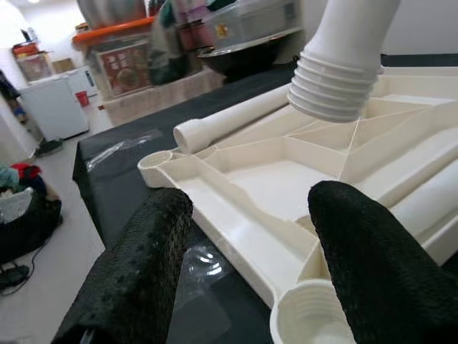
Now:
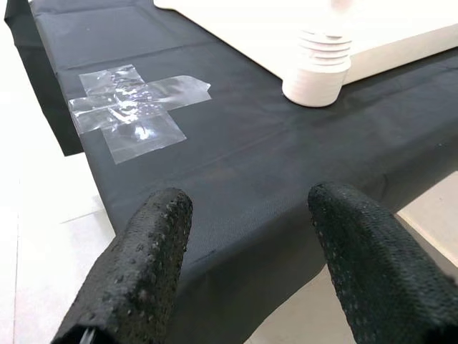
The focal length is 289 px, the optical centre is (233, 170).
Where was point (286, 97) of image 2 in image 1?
hidden
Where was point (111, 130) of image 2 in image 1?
hidden
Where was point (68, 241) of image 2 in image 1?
out of view
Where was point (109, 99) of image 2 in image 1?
hidden
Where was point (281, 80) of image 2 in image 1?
hidden
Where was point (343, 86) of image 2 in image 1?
hidden
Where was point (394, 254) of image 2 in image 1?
on the gripper
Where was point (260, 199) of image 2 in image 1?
out of view
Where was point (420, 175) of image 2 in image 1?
out of view
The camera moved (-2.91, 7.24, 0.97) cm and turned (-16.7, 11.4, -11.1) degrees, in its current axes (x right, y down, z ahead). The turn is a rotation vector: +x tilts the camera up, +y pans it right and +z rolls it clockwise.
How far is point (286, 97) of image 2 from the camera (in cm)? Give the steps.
Match in image 1: hidden, so can't triangulate
Depth ≈ 27.9 cm
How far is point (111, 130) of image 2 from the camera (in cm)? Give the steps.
Match in image 1: hidden, so can't triangulate
Depth ≈ 22.8 cm
